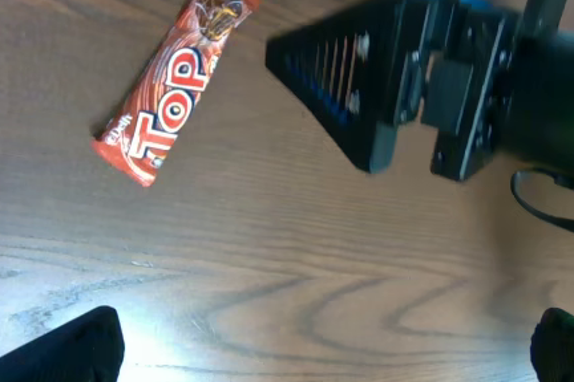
The horizontal offset in the image from the tool tip to the red snack packet at (134, 143) is 134 millimeters left.
Along where the gripper points, the separation between its tips and the red snack packet at (134, 143) is 210 millimeters.
